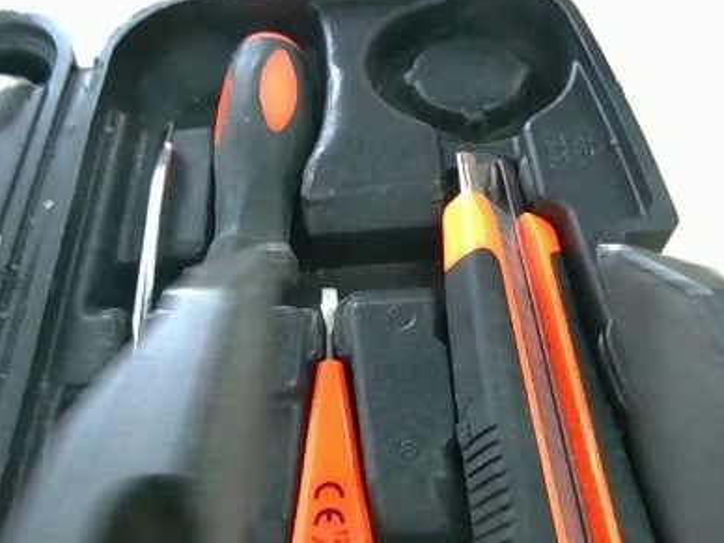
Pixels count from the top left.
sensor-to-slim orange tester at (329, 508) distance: 138 mm
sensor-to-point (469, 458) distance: 139 mm
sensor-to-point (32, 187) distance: 188 mm
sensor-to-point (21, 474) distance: 148 mm
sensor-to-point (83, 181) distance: 190 mm
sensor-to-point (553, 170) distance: 179 mm
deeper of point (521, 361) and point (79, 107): point (79, 107)
